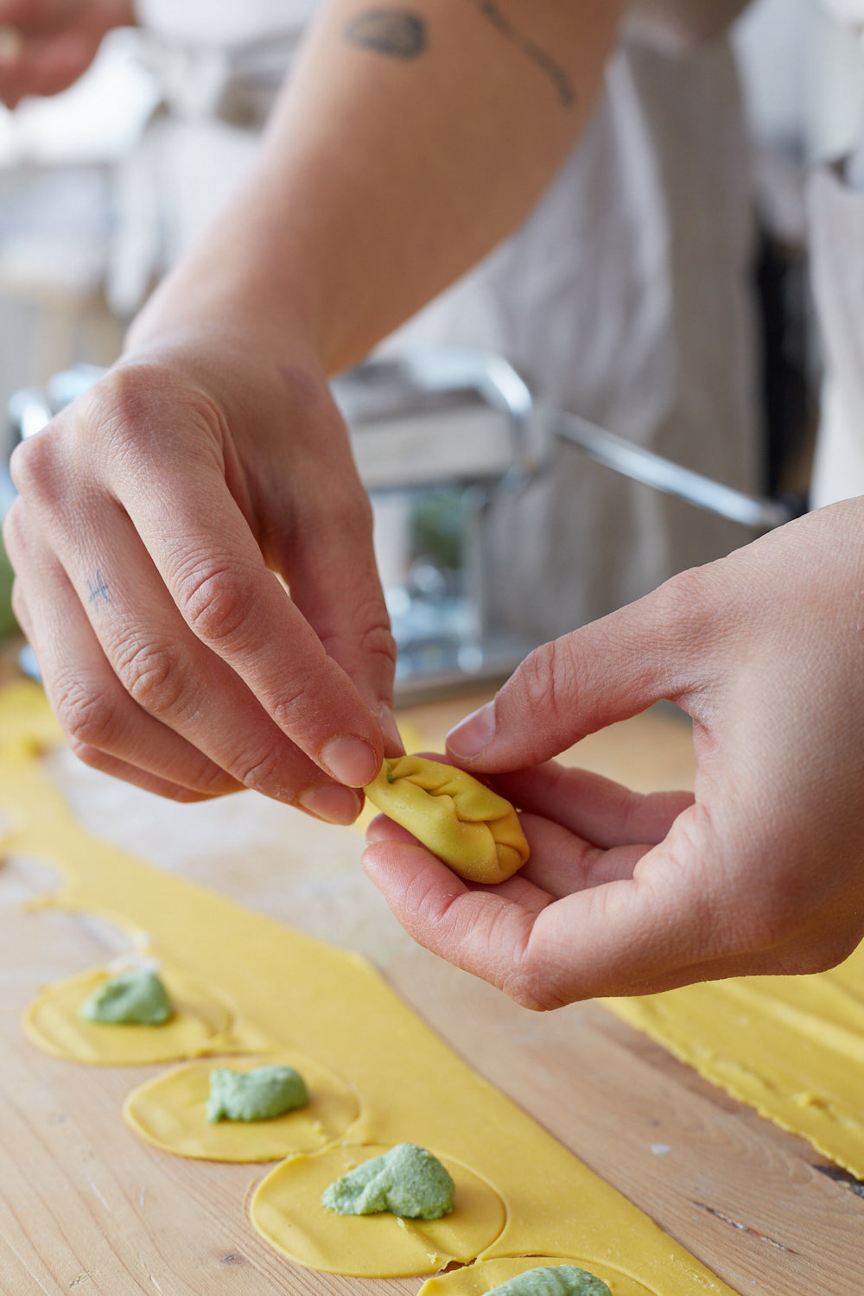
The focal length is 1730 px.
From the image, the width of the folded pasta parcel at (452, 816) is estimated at two centimetres.
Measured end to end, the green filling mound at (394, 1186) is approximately three centimetres.
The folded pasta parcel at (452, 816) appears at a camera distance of forty-seven centimetres.
